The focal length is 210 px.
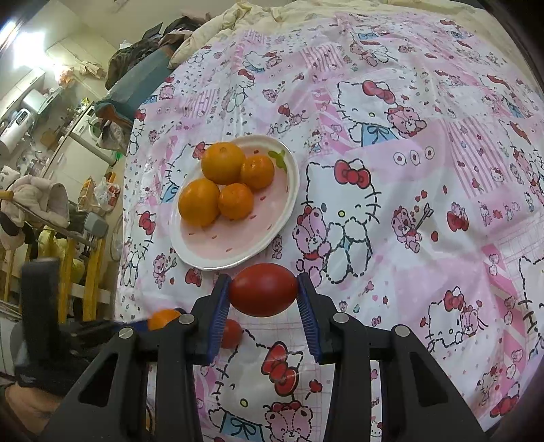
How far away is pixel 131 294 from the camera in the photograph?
0.904 feet

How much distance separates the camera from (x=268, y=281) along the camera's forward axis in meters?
0.108

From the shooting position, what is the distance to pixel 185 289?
0.254 metres

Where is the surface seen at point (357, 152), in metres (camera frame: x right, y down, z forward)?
(0.109, -0.086, 0.216)

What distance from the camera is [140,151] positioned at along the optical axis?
441mm

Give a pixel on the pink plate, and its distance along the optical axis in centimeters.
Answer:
(272,235), 20.8 centimeters

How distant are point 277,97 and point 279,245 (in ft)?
0.913

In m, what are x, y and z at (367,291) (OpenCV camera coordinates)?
(0.091, 0.057, 0.162)

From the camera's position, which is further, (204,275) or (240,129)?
(240,129)

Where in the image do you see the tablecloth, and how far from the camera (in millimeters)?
(425,170), 169 millimeters

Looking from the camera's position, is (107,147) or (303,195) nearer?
(303,195)

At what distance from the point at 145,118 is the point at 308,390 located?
2.025 feet

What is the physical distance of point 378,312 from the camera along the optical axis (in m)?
0.147

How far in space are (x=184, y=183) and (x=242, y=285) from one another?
0.832 ft

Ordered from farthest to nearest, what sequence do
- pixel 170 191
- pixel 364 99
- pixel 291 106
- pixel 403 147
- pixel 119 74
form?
pixel 119 74 > pixel 170 191 > pixel 291 106 > pixel 364 99 > pixel 403 147

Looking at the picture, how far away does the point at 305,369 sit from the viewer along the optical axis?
144mm

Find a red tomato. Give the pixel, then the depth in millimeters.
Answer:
(262, 289), 106 millimeters

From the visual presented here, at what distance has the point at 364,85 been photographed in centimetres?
23.7

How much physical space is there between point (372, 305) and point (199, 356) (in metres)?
0.148

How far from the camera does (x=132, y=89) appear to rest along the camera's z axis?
16.39 inches
